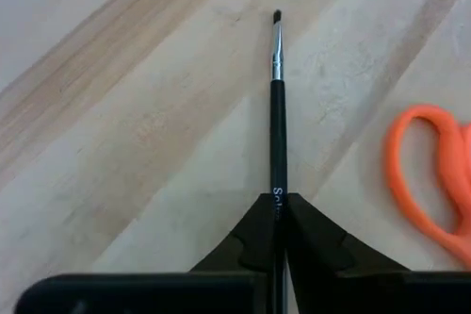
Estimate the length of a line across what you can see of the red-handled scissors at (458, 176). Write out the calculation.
Physical size ≈ 5.4 cm
Endpoints: (453, 254), (463, 125)
Size in pixels = √((463 - 453)² + (254 - 125)²) = 129 px
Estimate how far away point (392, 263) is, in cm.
6.1
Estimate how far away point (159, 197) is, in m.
0.117
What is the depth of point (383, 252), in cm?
11.5
